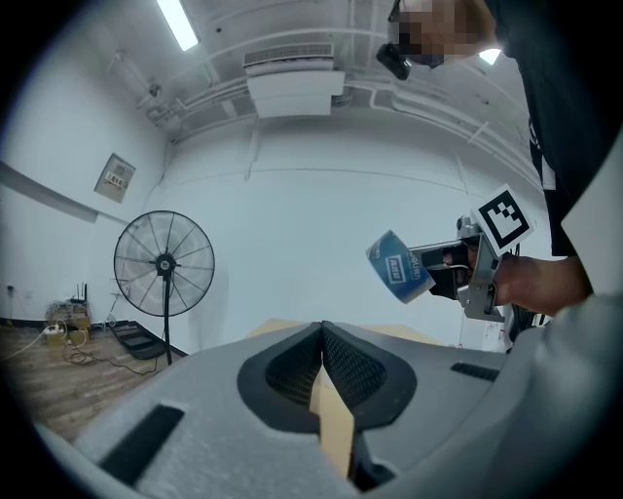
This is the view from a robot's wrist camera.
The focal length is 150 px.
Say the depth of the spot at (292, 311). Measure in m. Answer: about 1.12m
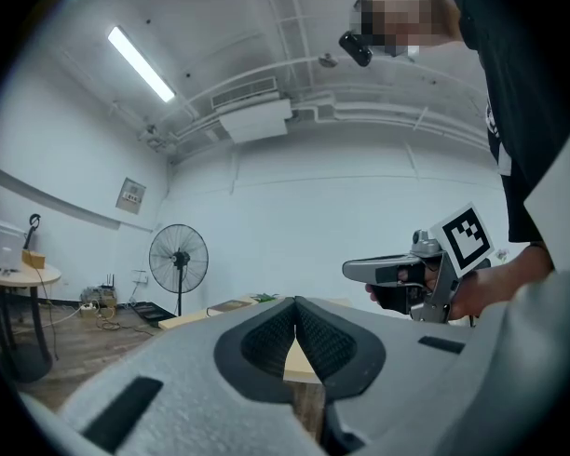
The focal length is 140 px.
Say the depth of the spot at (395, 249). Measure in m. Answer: about 1.28m
